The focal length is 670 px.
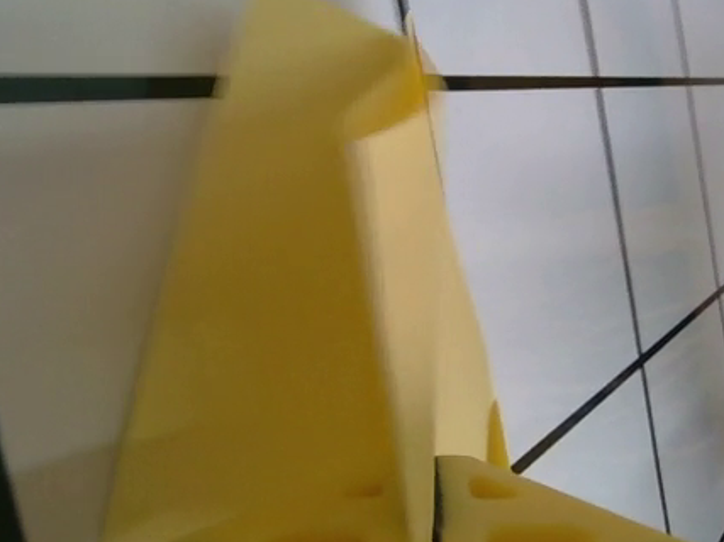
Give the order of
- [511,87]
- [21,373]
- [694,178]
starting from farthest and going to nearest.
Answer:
[694,178], [511,87], [21,373]

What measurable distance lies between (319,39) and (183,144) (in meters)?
0.037

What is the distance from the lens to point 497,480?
0.267 ft

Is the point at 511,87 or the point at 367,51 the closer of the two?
the point at 367,51

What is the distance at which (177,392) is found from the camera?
0.106m

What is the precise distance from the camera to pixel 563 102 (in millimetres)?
204

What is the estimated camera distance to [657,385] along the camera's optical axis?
0.797 ft

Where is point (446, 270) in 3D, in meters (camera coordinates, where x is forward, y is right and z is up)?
(0.155, 0.020, 0.000)

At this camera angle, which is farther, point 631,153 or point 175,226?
point 631,153

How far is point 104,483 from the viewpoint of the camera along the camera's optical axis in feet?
0.325

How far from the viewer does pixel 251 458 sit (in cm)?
11.3

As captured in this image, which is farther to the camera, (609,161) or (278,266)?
(609,161)

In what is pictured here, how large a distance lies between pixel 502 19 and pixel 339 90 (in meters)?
0.076

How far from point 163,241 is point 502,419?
0.101m

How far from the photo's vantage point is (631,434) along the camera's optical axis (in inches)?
8.84

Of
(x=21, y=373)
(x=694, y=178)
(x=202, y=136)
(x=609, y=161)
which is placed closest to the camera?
(x=21, y=373)

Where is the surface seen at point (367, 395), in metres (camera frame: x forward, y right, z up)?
(0.122, 0.001, -0.022)

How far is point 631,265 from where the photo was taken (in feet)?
0.766

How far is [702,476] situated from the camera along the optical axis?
10.73 inches

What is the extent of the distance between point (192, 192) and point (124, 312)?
2.2 centimetres

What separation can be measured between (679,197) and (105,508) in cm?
25.2

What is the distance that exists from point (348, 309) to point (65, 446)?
1.97 inches

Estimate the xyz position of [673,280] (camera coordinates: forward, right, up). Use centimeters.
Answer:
(26.1, 12.6, -0.4)
